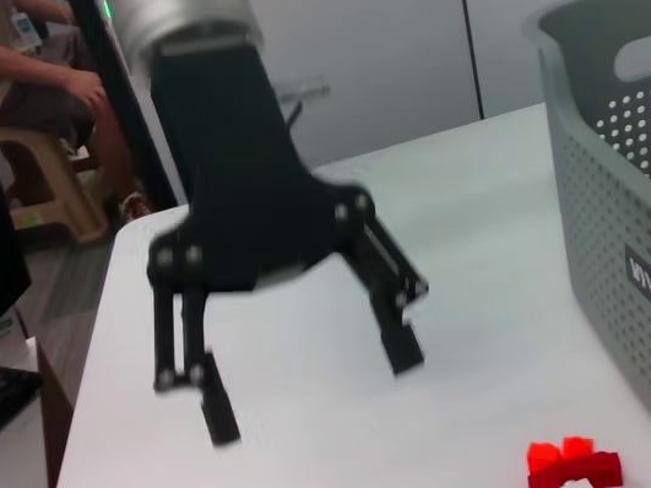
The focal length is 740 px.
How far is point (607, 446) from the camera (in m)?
0.404
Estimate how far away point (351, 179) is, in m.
0.747
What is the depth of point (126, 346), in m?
0.579
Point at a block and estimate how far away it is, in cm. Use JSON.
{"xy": [574, 466], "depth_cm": 38.0}
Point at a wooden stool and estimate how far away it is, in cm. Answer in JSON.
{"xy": [53, 177], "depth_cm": 231.1}
